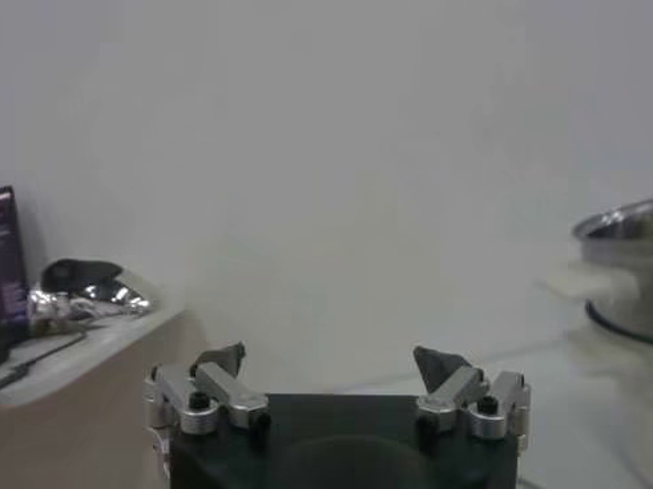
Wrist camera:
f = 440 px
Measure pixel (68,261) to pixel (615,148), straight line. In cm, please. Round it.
I'd say 84 cm.
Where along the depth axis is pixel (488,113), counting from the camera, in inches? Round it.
Its depth is about 26 in.
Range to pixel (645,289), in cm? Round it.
Close to 30 cm.
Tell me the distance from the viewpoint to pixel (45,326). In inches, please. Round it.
26 in from the camera.
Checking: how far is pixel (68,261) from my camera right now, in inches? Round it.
Looks like 26 in.
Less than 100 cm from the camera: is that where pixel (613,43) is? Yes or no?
yes
